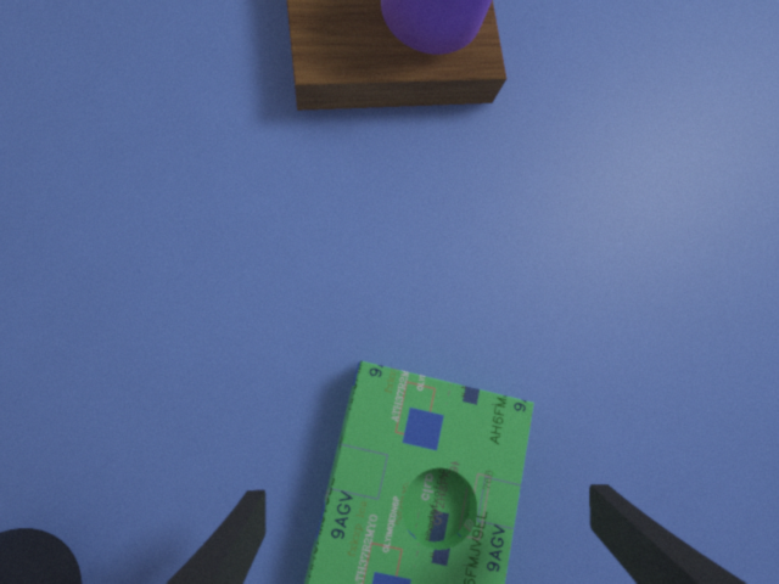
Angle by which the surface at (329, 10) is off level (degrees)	0°
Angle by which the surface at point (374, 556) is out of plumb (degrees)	90°
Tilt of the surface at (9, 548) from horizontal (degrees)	90°
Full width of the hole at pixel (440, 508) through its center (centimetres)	2.5 cm
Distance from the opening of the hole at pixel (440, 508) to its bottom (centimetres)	0.8 cm
